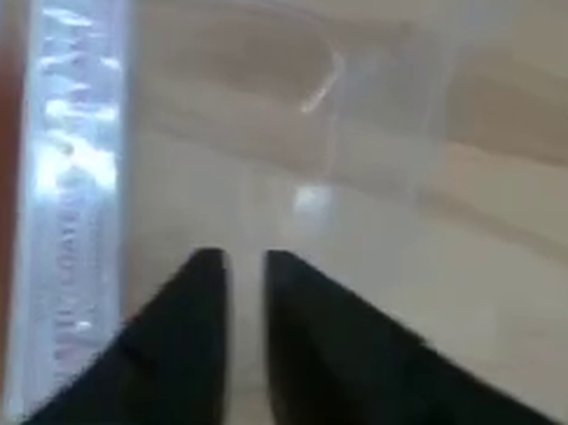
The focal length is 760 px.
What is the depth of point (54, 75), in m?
0.145
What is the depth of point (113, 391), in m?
0.066
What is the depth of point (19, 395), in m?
0.136
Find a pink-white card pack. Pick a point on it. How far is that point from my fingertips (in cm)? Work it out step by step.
Where the fingertips would meet: pixel (251, 281), depth ≈ 10.9 cm
Pink-white card pack: pixel (68, 237), depth ≈ 14.1 cm
Ahead = object depth - fingertip depth = 14.1 - 10.9 = 3.2 cm
Right of the fingertips ≈ -3.1 cm
Down from the fingertips ≈ -0.3 cm
Straight-line distance = √(ahead² + right² + down²) = √(3.2² + (-3.1)² + (-0.3)²) = 4.5 cm
